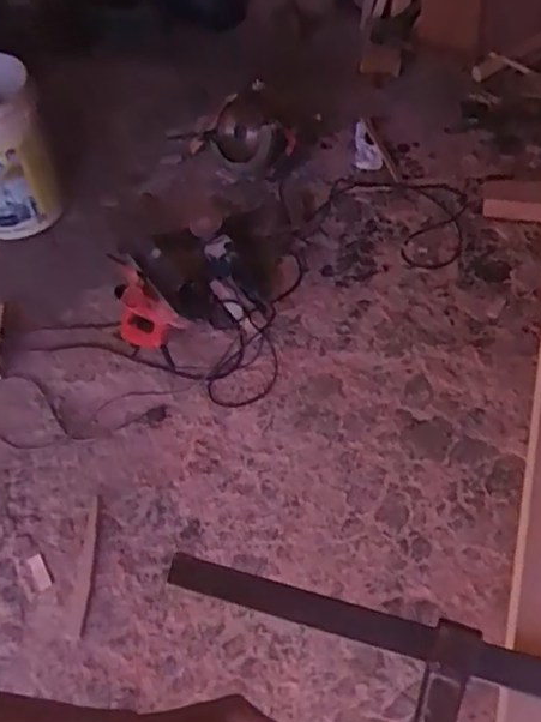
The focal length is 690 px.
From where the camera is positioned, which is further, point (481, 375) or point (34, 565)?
point (481, 375)

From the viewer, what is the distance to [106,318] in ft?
5.472

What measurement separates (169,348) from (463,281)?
0.753 meters

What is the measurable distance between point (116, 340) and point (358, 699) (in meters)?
0.946

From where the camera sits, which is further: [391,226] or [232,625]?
[391,226]

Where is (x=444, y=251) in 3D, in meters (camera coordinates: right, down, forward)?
(0.439, -0.275, 1.776)

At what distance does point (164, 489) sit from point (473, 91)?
1.529m

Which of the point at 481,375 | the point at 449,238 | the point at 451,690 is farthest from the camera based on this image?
the point at 449,238

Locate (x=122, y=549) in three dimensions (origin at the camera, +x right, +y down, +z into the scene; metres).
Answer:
(-0.296, 0.380, 1.368)

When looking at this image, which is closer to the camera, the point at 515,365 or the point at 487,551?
the point at 487,551

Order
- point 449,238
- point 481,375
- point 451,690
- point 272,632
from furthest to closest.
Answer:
point 449,238, point 481,375, point 272,632, point 451,690

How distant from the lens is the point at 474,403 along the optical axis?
151.6 cm

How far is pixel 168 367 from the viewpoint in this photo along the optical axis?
1.601 metres

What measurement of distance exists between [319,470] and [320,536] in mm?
146

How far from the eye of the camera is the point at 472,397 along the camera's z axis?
1530 millimetres

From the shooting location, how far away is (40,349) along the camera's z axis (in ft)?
5.469

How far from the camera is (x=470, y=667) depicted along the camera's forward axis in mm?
509

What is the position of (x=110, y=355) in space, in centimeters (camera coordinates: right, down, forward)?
(-37.4, -1.1, 163.1)

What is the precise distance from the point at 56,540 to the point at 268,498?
43.8 cm

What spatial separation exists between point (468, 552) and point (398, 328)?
565mm

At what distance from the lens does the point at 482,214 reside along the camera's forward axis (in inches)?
73.78

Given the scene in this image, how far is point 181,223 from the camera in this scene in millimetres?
1980

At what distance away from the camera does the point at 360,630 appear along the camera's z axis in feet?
1.770
